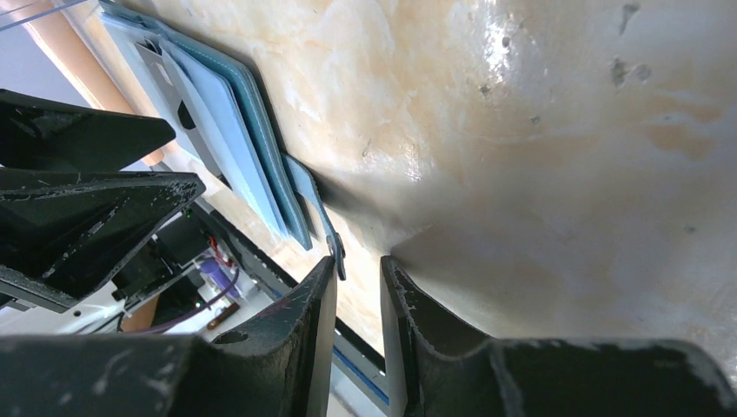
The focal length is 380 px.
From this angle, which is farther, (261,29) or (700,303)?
(261,29)

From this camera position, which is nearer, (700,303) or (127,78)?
(700,303)

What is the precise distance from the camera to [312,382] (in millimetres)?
90

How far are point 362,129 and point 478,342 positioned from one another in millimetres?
64

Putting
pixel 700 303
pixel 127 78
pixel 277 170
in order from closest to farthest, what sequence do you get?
1. pixel 700 303
2. pixel 277 170
3. pixel 127 78

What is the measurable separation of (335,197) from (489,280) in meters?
0.071

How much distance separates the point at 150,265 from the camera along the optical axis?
1.612 feet

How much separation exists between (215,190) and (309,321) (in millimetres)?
304

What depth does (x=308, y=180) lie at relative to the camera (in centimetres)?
14.8

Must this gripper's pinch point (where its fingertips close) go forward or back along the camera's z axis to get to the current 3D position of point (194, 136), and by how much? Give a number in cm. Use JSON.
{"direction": "forward", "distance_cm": 6.6}

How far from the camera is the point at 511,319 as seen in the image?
10.9 centimetres

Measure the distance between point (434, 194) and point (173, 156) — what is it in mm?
390

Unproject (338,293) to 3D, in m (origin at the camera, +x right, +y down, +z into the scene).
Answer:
(-0.020, 0.053, 0.244)

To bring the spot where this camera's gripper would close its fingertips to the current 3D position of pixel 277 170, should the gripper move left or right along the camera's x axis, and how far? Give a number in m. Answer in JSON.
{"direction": "left", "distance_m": 0.034}

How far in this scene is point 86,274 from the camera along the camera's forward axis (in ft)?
0.591

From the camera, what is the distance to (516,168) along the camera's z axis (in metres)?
0.074

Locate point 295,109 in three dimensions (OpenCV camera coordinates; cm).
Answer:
(-2.5, -3.5, 12.9)

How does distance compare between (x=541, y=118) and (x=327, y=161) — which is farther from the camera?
(x=327, y=161)

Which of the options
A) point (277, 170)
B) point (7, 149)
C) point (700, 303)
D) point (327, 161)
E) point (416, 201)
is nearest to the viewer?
point (700, 303)

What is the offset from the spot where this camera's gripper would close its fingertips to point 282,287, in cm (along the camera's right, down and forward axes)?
(-9.1, 6.4, 26.2)

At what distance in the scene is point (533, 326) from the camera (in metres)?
0.103

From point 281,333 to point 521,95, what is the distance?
0.209 feet

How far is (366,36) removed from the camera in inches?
3.24

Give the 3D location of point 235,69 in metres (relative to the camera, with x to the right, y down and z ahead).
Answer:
(-0.047, -0.050, 0.131)

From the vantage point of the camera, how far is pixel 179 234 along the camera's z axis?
1.727 feet

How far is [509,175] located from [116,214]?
7.10 inches

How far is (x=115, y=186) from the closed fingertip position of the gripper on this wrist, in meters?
0.118
